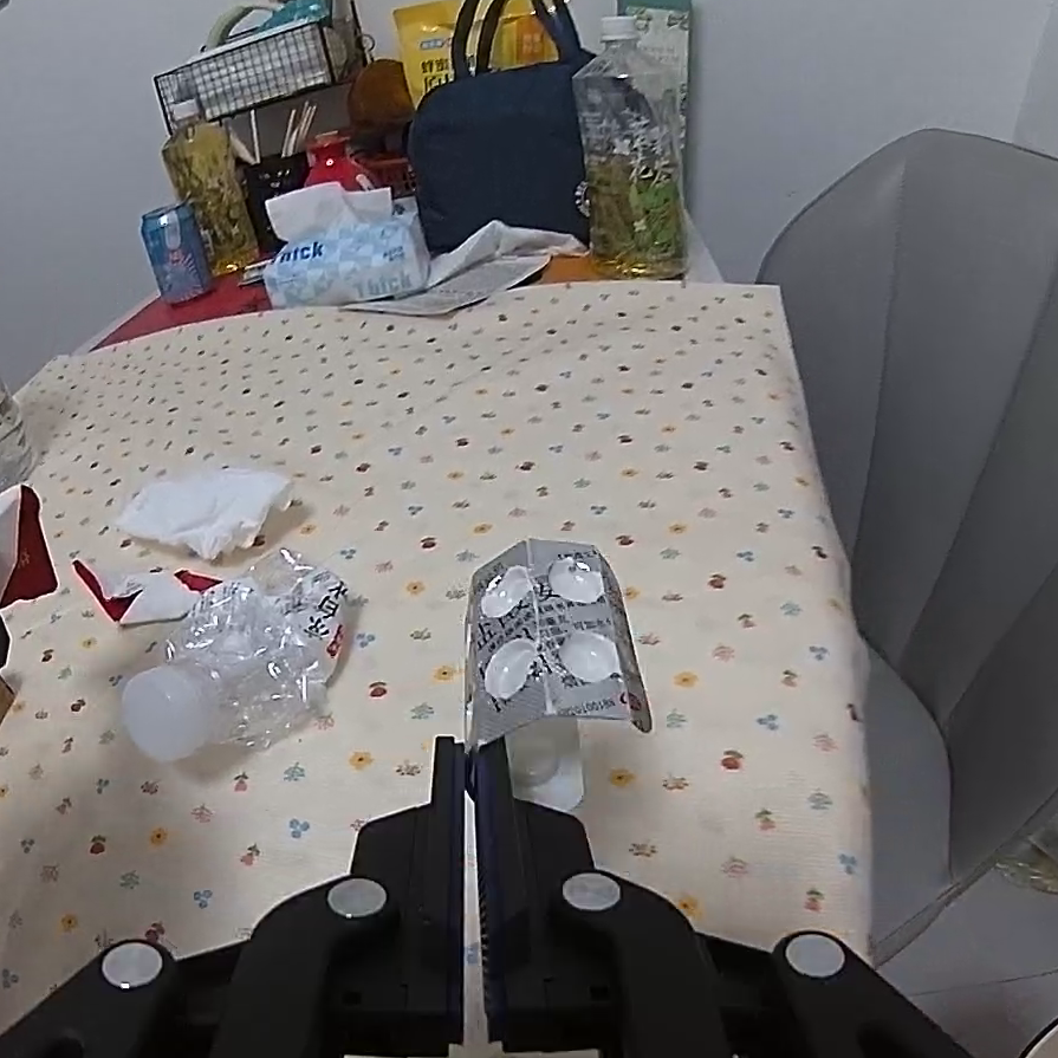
- gripper aperture needed for the empty pill pack at (555, 637)?
- 3.0 cm
- In this picture, how far from the camera is the empty pill pack at (555, 637)?
- 12.5 cm
